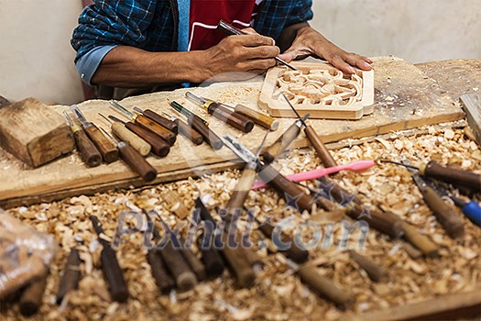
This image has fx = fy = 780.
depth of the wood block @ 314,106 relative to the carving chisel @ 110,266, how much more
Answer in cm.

26.6 centimeters

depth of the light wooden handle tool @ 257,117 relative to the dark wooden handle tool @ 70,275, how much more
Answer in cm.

25.5 centimeters

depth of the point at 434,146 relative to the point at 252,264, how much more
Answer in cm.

23.2 centimeters

